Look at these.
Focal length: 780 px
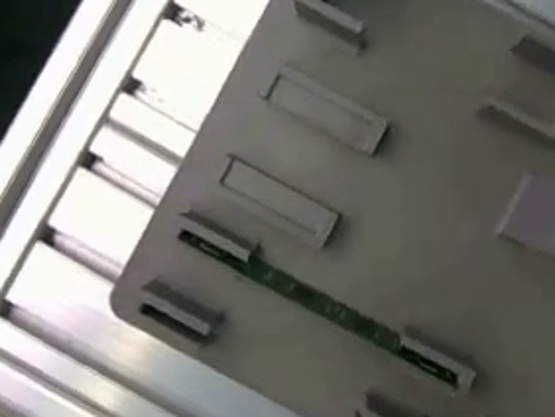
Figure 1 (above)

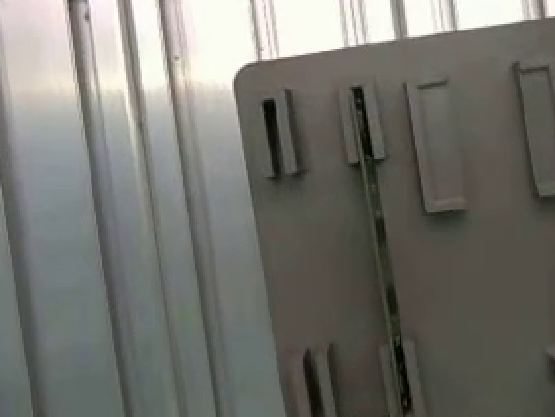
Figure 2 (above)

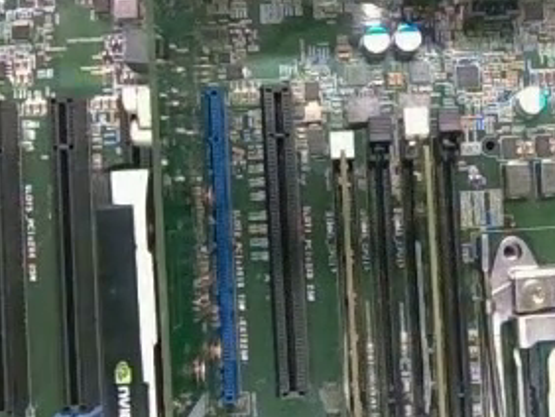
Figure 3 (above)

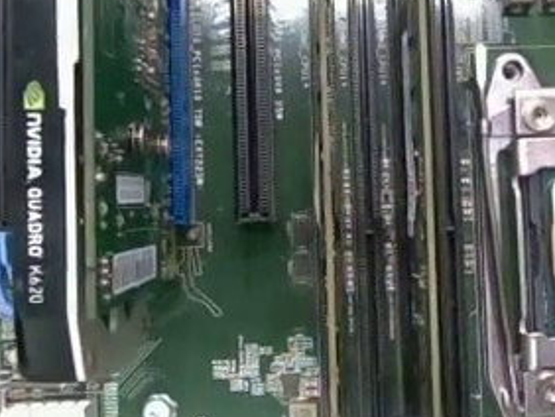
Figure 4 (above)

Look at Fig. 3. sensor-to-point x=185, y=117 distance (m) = 0.190
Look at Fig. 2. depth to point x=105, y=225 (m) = 0.358
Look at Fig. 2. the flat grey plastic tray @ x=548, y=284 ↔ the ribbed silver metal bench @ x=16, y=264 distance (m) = 0.233
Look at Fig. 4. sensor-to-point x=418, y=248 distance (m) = 0.197
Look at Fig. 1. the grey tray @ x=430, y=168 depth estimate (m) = 0.350
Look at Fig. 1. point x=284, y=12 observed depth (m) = 0.355
